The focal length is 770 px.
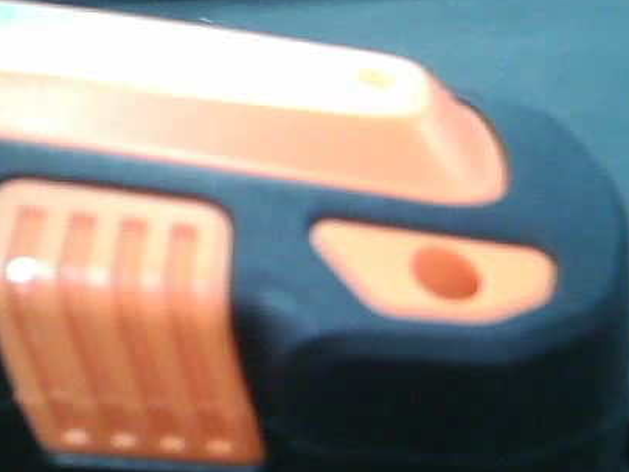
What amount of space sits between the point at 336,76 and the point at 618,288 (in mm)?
37

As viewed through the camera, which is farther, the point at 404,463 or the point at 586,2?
the point at 586,2

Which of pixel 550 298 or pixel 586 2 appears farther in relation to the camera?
pixel 586 2

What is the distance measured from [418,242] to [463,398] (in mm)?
14

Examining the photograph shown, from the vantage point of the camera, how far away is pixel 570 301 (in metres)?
0.062

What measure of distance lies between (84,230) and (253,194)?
14mm

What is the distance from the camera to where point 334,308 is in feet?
0.199

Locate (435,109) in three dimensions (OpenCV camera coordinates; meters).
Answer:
(0.013, -0.013, 0.079)

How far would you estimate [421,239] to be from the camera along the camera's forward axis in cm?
6.7

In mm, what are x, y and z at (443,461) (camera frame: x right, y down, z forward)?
(11, 18, 64)

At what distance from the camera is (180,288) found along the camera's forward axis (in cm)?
6.2

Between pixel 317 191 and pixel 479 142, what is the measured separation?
20 millimetres

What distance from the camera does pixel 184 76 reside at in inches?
3.15

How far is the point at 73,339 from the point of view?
63 millimetres

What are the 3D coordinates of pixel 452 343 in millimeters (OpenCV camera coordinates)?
(11, 8, 59)

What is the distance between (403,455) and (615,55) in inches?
19.99

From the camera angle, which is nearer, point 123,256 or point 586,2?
point 123,256

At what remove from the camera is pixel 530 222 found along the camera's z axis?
0.226 feet

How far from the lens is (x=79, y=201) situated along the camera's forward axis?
0.065 meters

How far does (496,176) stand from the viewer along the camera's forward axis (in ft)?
0.243
